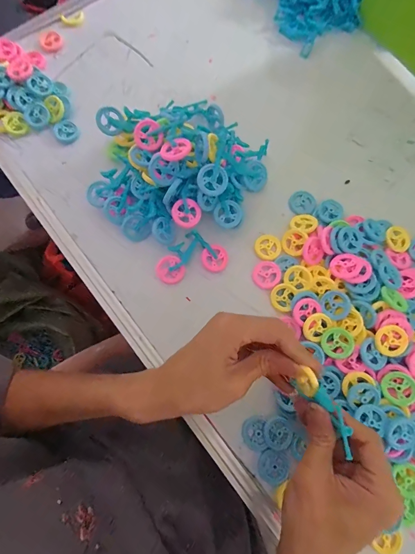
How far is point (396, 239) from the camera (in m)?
0.335
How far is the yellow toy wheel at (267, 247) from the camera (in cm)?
34.2
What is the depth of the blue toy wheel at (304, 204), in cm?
35.7
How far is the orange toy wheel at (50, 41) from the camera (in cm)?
40.2
